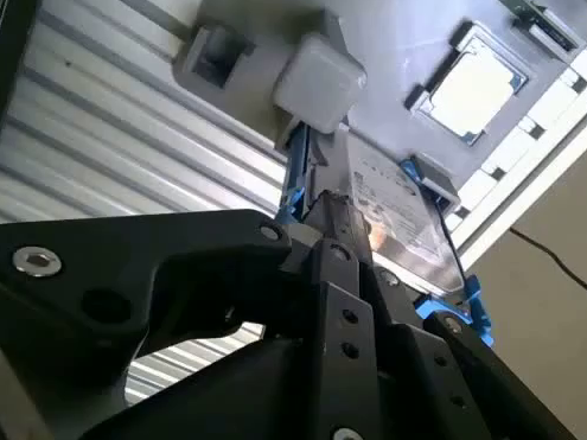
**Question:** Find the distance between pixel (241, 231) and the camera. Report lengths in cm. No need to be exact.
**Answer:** 11 centimeters

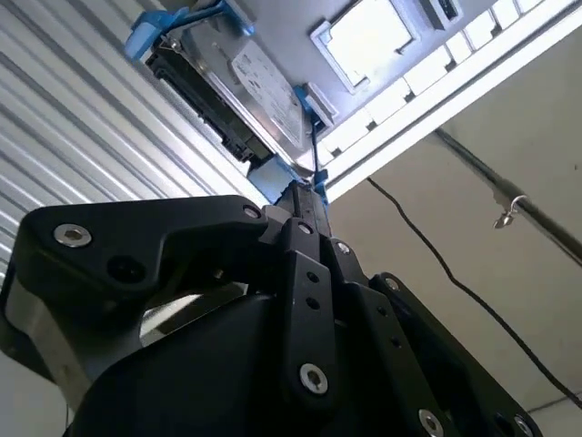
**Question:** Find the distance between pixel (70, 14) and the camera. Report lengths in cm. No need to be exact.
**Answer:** 28 centimeters

